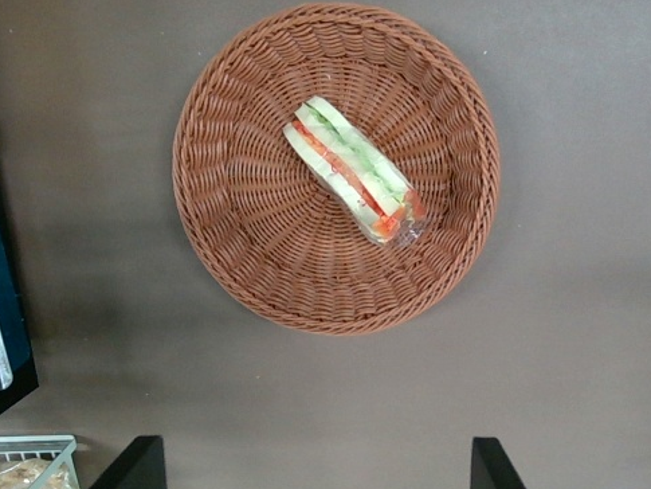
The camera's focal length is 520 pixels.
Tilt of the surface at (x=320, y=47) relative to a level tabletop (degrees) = 60 degrees
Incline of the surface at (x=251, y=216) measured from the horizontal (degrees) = 4 degrees
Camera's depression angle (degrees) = 75 degrees
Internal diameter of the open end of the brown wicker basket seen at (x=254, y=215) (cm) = 27.5 centimeters
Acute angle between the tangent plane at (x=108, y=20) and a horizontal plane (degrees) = 0 degrees
